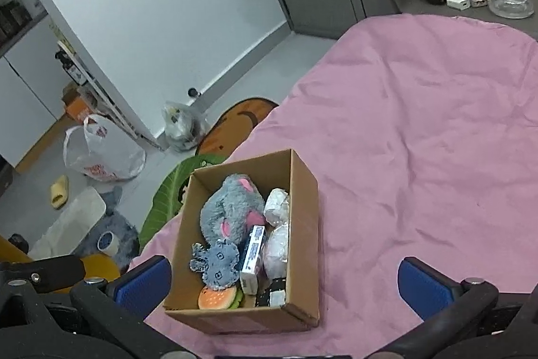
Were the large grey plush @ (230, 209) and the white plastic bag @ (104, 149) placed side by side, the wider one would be the white plastic bag.
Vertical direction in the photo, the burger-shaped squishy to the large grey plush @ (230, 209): up.
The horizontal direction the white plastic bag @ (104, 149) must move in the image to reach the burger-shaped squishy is right.
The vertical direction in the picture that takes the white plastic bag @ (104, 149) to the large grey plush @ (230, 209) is down.
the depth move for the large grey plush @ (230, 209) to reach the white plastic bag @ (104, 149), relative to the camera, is farther
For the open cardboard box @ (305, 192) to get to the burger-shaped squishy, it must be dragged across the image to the left.
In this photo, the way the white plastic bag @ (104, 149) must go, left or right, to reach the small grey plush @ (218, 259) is right.
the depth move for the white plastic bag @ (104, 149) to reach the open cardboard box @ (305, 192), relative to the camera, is closer
